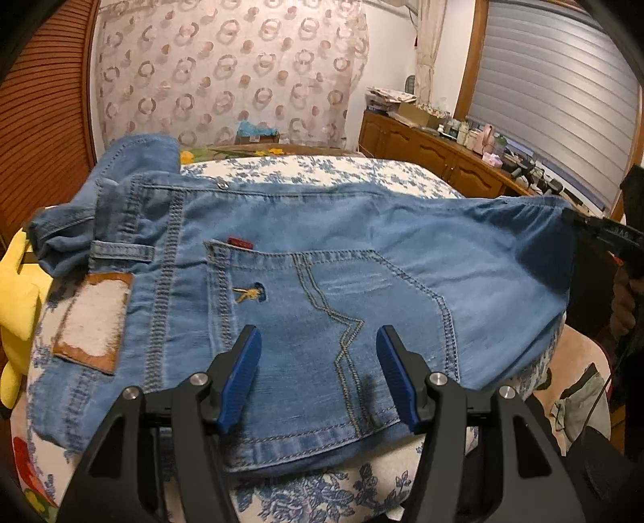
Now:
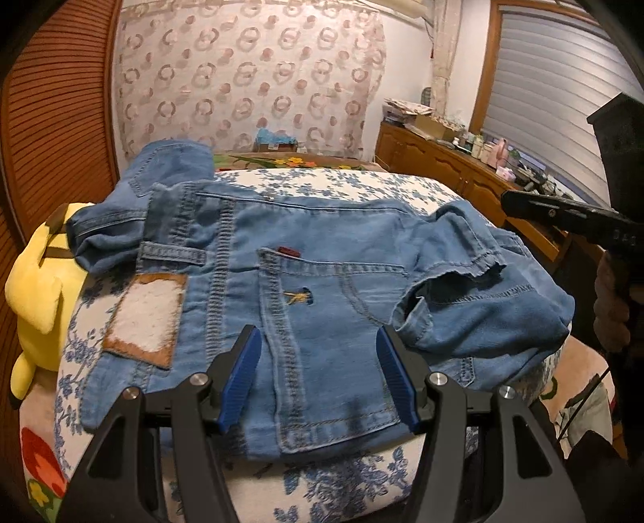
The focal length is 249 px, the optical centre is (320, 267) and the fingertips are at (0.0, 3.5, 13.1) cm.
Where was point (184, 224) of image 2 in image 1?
[131, 220]
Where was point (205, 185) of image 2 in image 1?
[154, 177]
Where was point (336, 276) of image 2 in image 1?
[294, 267]
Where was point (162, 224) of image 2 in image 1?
[111, 221]
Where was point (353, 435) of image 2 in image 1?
[307, 453]
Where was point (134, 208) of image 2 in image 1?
[89, 207]
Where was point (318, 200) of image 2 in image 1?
[279, 186]
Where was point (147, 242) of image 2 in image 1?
[97, 241]
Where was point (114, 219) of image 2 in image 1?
[71, 219]
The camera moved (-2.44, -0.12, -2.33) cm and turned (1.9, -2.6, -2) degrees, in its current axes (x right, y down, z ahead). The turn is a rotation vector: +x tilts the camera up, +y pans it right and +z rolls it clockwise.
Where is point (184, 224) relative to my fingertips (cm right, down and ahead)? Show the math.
In image 1: (131, 220)
Lens distortion: too large to triangulate
Depth ≈ 17.6 cm
Right of the camera ≈ -10.9 cm
Down from the camera ≈ -3.4 cm
Offset = (right, down, depth) - fingertips = (-10.9, -3.4, 17.6) - (0.0, 3.5, 13.1) = (-10.9, -6.9, 4.5) cm
If I closed now, would that point be between the fingertips? no
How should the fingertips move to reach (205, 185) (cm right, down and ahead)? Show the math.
In image 1: (154, 177)
Lens distortion: too large to triangulate
Depth ≈ 18.3 cm
Right of the camera ≈ -9.5 cm
Down from the camera ≈ -6.8 cm
Offset = (right, down, depth) - fingertips = (-9.5, -6.8, 18.3) - (0.0, 3.5, 13.1) = (-9.5, -10.3, 5.2) cm
If I closed now, would that point be between the fingertips? no
